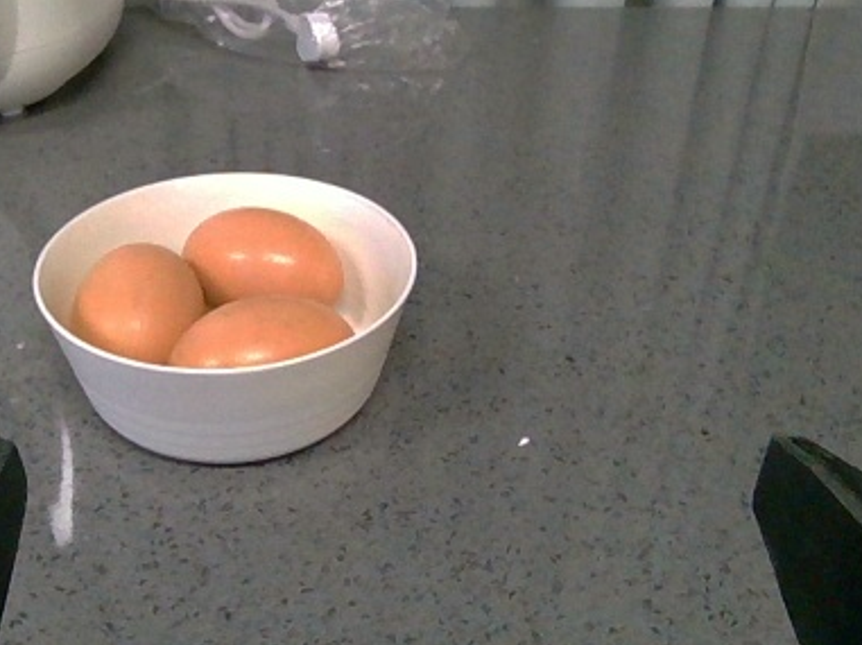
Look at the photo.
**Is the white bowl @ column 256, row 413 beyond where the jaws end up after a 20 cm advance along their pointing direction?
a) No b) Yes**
a

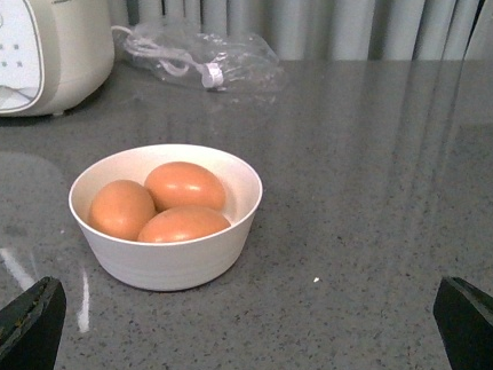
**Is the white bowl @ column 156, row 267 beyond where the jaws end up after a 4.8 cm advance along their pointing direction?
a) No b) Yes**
b

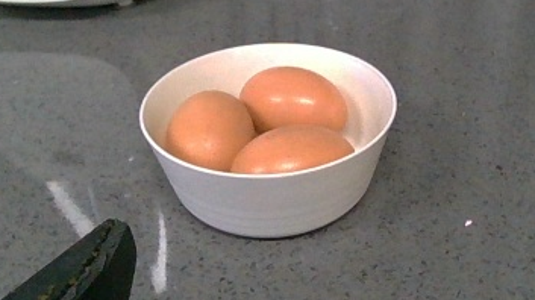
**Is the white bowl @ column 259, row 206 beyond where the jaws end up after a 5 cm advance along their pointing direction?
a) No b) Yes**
b

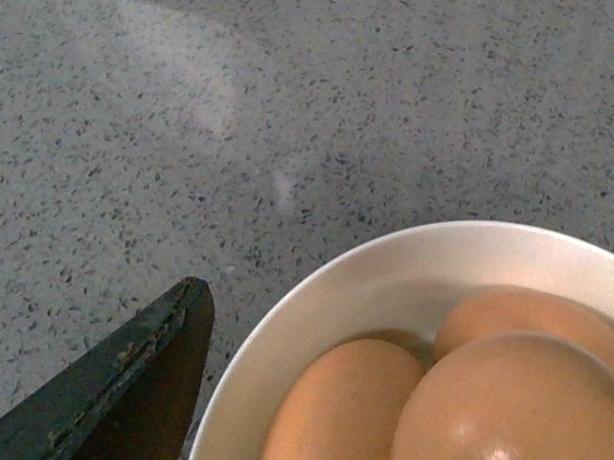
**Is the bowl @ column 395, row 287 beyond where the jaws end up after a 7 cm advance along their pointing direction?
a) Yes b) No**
b

